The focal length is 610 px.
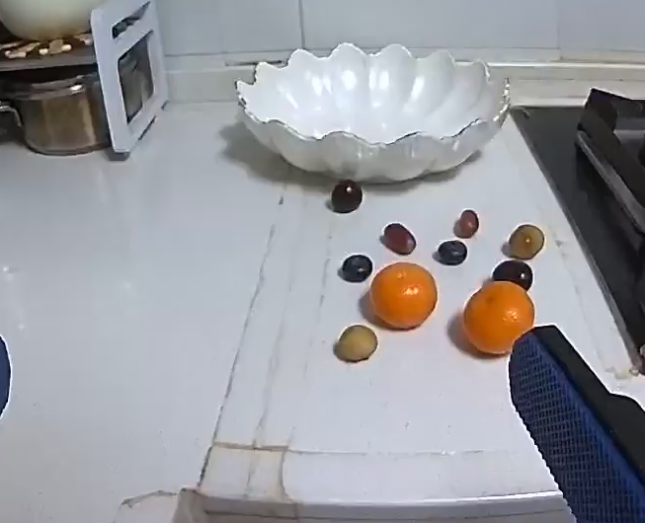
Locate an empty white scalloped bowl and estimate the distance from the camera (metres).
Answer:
(373, 117), 0.687 metres

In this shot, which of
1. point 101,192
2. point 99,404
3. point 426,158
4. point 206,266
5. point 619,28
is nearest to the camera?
point 99,404

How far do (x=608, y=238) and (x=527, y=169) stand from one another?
0.464ft

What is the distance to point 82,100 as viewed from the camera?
611 millimetres

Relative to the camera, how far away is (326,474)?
12.31 inches

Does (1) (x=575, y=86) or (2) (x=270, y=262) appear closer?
(2) (x=270, y=262)

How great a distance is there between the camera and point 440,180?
1.881ft

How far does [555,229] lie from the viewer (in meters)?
0.495

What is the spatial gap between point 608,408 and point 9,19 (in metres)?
0.687

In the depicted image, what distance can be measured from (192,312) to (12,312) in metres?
0.142

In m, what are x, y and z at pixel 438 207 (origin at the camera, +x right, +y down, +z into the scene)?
(0.103, -0.046, 0.532)

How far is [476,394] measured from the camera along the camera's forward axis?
1.164 ft

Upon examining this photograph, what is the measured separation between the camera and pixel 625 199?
498 mm

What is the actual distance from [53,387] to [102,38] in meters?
0.360

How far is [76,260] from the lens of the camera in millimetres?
480

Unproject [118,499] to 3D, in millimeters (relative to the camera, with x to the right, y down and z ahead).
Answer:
(-104, 131, 294)

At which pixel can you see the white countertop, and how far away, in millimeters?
(68, 325), 411 millimeters

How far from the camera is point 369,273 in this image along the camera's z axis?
1.481 feet

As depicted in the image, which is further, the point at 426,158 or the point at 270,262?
the point at 426,158

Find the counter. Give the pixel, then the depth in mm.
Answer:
(88, 275), 460 mm
